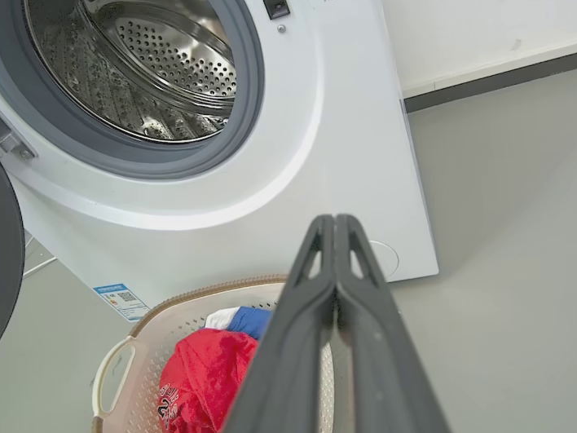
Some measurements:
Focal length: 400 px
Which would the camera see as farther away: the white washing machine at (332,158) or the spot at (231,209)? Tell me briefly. The spot at (231,209) is more distant.
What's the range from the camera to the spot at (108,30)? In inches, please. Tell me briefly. Somewhere near 33.0 inches.
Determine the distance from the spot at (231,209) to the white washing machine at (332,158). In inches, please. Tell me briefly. My estimate is 7.0 inches.
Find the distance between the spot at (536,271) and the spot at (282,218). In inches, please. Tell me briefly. About 16.2 inches, straight-line.
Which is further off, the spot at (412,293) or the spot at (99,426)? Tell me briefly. The spot at (412,293) sits farther back.
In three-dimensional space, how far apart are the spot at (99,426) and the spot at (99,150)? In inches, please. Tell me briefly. Roughly 14.1 inches.
